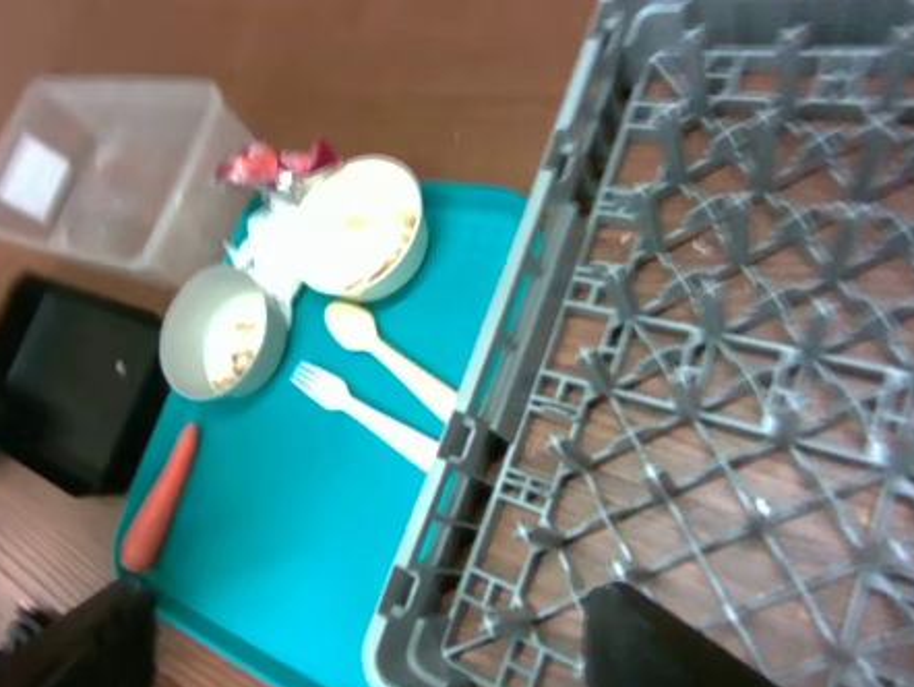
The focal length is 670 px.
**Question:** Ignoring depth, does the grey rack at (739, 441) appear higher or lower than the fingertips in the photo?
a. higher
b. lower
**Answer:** a

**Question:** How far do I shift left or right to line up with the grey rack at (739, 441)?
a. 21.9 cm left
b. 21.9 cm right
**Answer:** b

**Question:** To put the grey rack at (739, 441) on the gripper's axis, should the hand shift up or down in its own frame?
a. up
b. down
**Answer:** b

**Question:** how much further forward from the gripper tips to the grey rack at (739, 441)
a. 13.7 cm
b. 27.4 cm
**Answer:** b

